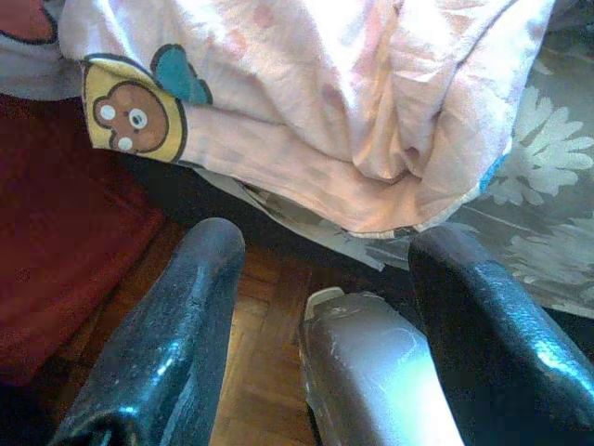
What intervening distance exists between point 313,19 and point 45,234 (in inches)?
15.27

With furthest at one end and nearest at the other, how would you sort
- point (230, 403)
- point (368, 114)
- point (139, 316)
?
1. point (230, 403)
2. point (368, 114)
3. point (139, 316)

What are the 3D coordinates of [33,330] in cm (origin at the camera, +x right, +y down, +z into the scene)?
(-33.8, 13.9, 48.3)

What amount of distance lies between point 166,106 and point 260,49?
0.082 m

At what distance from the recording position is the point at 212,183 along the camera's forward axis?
0.386 meters

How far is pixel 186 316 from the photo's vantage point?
61 millimetres

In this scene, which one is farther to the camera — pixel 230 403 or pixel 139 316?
pixel 230 403

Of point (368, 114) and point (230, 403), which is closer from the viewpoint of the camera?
point (368, 114)

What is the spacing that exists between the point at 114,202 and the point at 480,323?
529 mm

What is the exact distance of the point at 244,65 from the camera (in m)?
0.239

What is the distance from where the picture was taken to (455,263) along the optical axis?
0.078 meters

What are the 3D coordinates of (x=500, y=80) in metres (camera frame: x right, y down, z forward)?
(0.100, -0.069, 0.179)

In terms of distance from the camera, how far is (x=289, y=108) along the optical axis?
0.245 meters

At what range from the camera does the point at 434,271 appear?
0.088m

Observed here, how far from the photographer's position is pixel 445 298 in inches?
3.24

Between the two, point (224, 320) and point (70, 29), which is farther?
point (70, 29)

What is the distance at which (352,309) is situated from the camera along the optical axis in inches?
9.84

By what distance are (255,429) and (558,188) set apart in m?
0.485

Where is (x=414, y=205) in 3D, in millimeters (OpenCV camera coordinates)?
(69, -10, 219)

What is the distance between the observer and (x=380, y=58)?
22.0 cm

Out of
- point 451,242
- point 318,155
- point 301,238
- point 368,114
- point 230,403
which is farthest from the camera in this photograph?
point 230,403

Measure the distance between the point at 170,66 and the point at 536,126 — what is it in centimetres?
24.5

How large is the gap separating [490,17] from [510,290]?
16.9 centimetres
